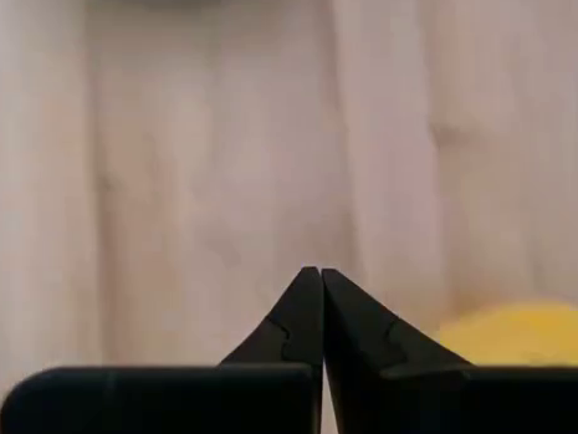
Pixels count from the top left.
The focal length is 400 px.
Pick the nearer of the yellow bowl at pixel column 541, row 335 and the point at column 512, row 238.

That's the yellow bowl at pixel column 541, row 335.

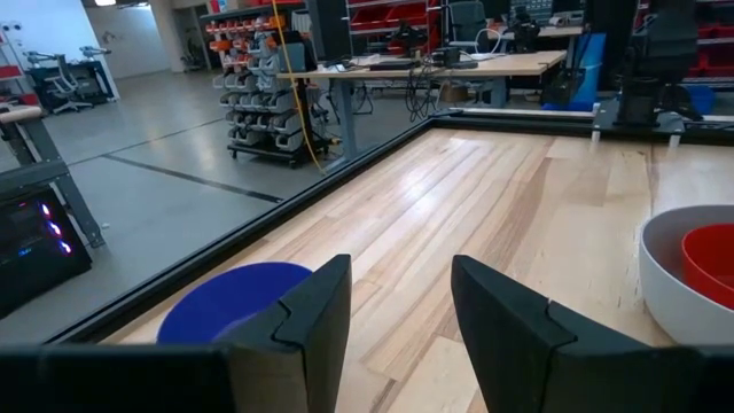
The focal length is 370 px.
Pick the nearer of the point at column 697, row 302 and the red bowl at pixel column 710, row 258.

That's the point at column 697, row 302.

